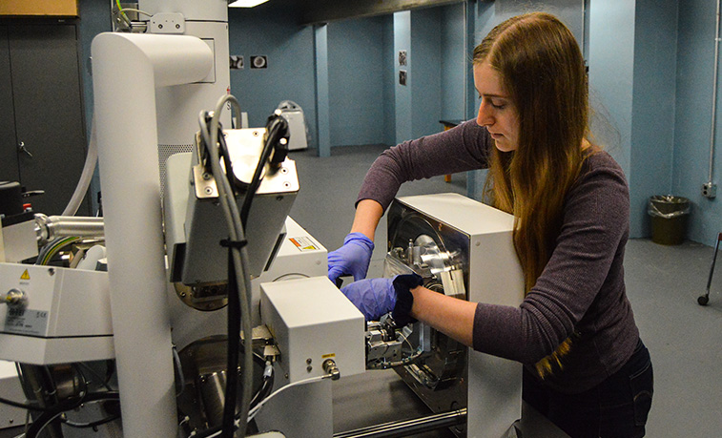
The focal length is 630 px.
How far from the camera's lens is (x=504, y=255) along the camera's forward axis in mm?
1365

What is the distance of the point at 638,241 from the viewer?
14.5 ft

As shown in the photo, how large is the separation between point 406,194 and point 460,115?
193 cm

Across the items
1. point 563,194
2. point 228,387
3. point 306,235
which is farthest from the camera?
point 306,235

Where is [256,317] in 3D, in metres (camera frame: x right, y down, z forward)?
(-0.21, 0.20, 1.30)

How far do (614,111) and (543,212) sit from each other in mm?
3592

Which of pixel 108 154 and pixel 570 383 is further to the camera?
pixel 570 383

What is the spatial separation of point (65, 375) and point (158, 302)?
12.4 inches

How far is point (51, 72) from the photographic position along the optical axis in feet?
16.4

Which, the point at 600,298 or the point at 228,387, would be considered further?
the point at 600,298

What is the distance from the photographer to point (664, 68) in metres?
4.30

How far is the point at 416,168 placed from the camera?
5.57ft

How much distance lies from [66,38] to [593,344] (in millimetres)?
4911

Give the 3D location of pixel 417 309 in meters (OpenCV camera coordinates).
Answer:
(0.11, 0.17, 1.22)

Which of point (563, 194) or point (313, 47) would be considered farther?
point (313, 47)

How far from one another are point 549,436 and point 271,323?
2.81 ft

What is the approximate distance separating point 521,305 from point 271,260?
48cm

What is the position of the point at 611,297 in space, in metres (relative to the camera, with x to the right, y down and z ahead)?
(0.50, 0.16, 1.27)

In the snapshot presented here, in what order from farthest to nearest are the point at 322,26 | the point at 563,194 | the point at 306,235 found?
the point at 322,26, the point at 306,235, the point at 563,194

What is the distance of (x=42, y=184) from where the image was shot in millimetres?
5129

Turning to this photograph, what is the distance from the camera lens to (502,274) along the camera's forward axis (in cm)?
138

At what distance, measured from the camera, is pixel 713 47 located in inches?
158

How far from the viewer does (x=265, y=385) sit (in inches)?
40.4
